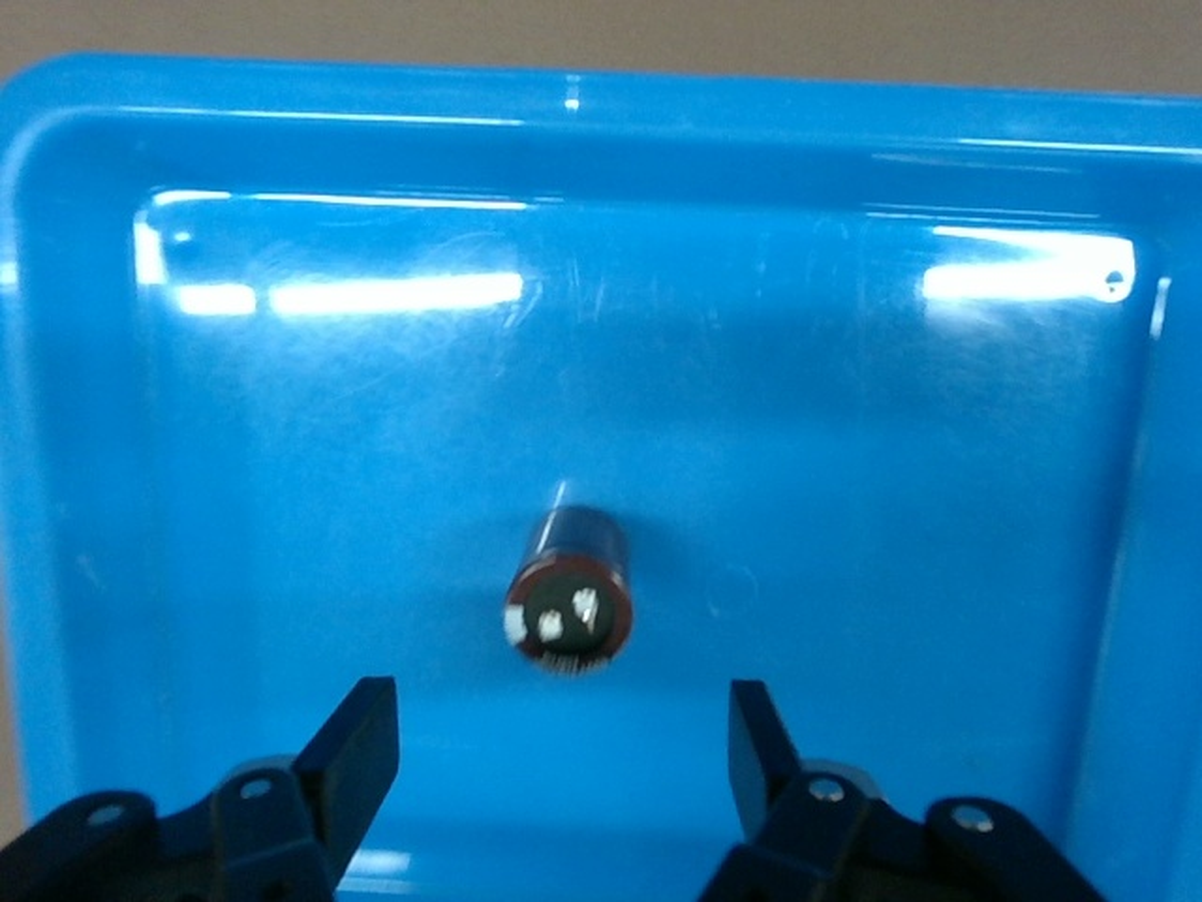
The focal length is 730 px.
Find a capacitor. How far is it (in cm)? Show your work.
Pixel: (570, 590)
Opposite edges: (523, 564), (634, 619)
Span in pixels = sqrt((634 - 523)^2 + (619 - 564)^2) = 124 px
Physical span ≈ 2.9 cm
Distance = focal length * physical span / span in pixels = 730 * 2.9 / 124 = 17.1 cm
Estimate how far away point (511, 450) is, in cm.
21.0
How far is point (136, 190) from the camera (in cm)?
19.4
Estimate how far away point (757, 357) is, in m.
0.20
